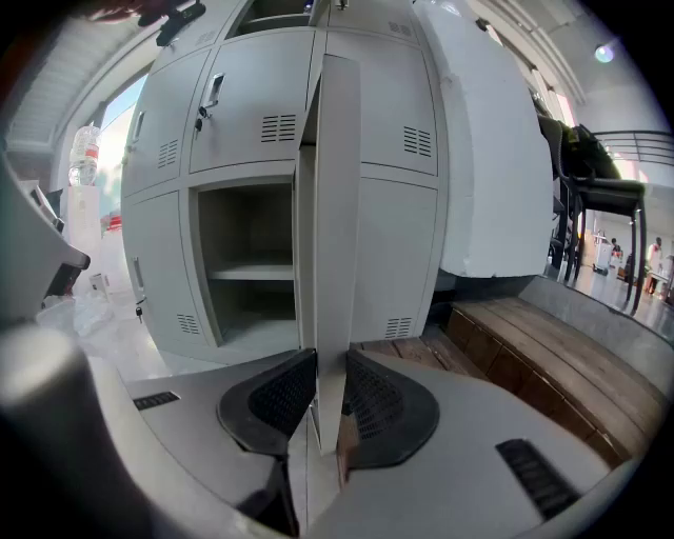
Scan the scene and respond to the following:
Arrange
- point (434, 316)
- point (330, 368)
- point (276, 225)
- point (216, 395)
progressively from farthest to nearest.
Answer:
point (276, 225) → point (434, 316) → point (330, 368) → point (216, 395)

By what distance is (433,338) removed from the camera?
392 mm

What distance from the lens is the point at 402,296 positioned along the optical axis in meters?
0.365

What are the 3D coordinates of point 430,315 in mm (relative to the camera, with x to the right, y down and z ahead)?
(324, 158, 496)

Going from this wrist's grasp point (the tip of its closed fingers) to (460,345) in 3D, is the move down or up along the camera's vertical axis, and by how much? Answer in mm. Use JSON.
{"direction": "down", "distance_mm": 147}

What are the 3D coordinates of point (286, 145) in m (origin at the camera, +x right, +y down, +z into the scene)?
(-0.097, -0.241, 0.256)

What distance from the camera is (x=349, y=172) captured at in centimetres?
7.8

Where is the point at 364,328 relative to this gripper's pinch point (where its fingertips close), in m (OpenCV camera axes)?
(0.077, 0.095, 0.276)

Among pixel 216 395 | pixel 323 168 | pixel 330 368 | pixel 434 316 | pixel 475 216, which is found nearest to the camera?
pixel 216 395

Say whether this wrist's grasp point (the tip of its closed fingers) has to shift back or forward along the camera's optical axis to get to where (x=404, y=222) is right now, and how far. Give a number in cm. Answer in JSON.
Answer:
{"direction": "forward", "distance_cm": 20.9}

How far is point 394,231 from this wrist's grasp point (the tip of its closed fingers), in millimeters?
282

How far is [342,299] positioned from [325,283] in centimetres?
1.4

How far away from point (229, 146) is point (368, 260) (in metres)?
0.382

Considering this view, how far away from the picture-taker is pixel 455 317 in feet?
1.213

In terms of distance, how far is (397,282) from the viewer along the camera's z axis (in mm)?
353

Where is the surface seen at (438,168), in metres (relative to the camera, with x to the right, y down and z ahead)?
(0.228, -0.226, 0.286)

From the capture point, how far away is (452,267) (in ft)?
1.078

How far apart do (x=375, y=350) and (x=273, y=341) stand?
294 mm

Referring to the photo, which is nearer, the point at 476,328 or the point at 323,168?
the point at 323,168

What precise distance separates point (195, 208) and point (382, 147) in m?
0.431

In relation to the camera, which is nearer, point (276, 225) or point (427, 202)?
point (427, 202)

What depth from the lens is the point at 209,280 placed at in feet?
1.149

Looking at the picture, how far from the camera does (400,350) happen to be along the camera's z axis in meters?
0.362

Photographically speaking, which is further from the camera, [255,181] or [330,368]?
[255,181]

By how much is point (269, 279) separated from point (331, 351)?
33.0 cm

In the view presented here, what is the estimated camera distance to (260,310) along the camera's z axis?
1.904 feet

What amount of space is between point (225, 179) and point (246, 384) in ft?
1.193
